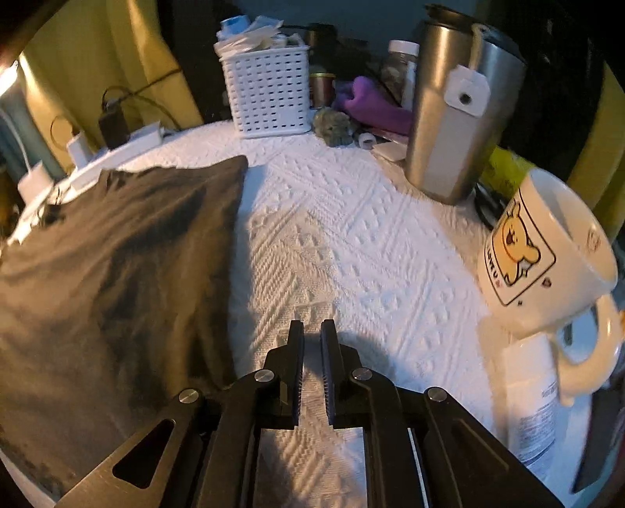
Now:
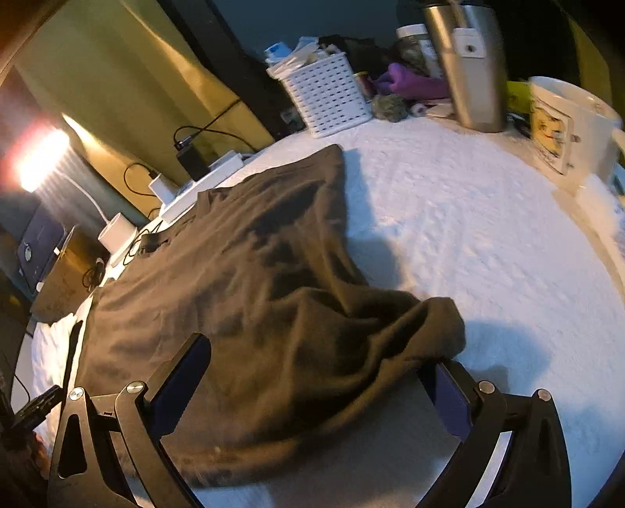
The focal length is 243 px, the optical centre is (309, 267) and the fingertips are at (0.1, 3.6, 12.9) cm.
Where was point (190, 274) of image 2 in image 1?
[58, 284]
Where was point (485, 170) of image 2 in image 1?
[405, 261]
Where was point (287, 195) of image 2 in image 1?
[157, 217]
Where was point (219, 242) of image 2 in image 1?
[87, 254]
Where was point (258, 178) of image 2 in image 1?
[152, 177]
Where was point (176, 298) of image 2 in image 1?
[41, 312]
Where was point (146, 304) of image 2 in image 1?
[27, 298]
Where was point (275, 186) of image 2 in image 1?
[159, 195]
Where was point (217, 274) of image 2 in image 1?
[70, 311]
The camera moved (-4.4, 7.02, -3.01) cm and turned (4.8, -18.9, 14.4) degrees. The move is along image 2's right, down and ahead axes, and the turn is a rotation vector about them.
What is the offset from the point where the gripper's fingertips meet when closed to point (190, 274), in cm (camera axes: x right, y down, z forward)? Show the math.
In image 1: (58, 284)
Lens distortion: too large to triangulate
Depth by eye ≈ 22.0 cm
Right of the camera ≈ -11.7 cm
Down from the camera ≈ 0.7 cm
Offset = (right, down, depth) - fingertips = (-11.7, 0.7, 22.0) - (0.1, 3.6, 12.9) = (-11.8, -2.9, 9.1) cm
Between the fingers? no
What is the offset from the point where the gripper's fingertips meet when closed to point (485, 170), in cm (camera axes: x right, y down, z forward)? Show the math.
In image 1: (405, 261)
Lens distortion: too large to triangulate
Depth by eye ≈ 15.5 cm
Right of the camera ≈ 15.2 cm
Down from the camera ≈ -8.4 cm
Offset = (right, down, depth) - fingertips = (15.2, -8.4, 15.5) - (0.1, 3.6, 12.9) = (15.1, -12.0, 2.6) cm
Between the fingers? no
